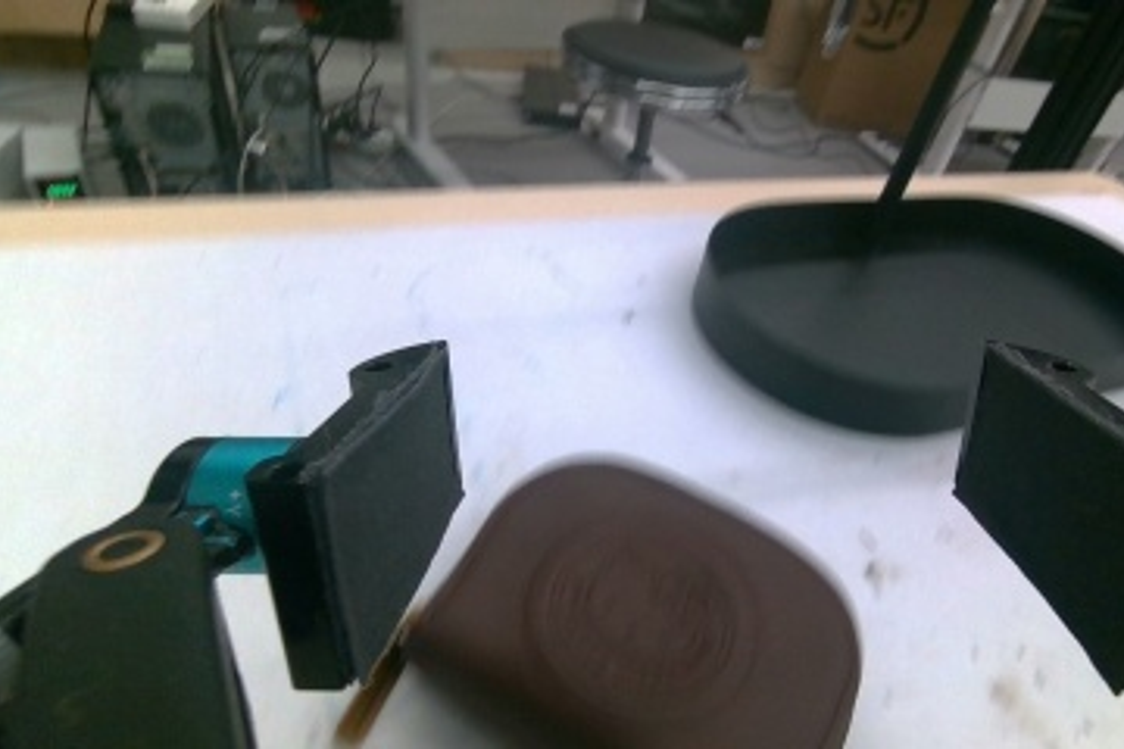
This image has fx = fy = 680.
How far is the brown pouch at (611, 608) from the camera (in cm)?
17.5
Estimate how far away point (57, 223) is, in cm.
29.7
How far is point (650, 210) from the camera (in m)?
0.408
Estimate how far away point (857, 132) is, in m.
2.521
